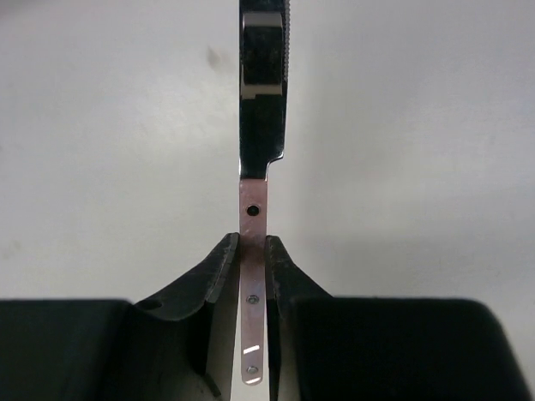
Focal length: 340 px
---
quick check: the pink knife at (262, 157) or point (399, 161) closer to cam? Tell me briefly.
The pink knife at (262, 157), it seems.
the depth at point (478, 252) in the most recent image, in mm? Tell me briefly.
215 mm.
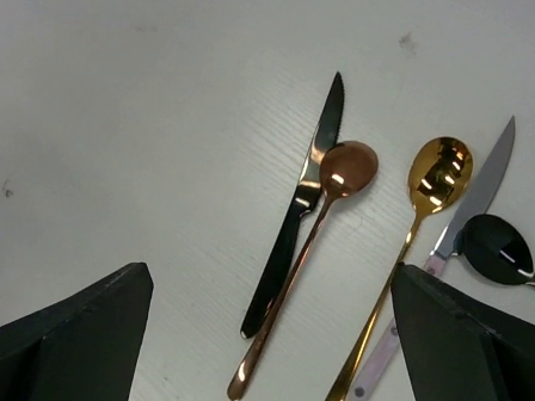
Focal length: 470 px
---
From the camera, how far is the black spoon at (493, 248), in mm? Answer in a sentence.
Its depth is about 301 mm.
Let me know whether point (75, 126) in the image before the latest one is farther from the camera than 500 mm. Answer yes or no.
no
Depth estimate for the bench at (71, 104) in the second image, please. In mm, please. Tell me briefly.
Roughly 416 mm.
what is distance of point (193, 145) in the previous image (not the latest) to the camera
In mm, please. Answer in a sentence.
That's 238 mm.
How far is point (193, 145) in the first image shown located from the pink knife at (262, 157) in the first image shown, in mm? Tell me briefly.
Estimated: 126 mm.
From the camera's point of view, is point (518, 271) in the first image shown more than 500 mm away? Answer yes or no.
no
